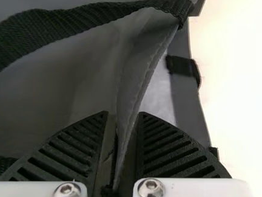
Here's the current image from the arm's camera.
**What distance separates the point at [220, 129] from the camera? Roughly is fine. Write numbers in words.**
three hundred eighty millimetres

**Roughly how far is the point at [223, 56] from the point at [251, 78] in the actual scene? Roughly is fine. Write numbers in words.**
sixty-four millimetres

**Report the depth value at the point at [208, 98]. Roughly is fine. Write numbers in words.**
three hundred ninety-one millimetres

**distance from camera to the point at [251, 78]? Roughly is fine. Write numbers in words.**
four hundred fourteen millimetres

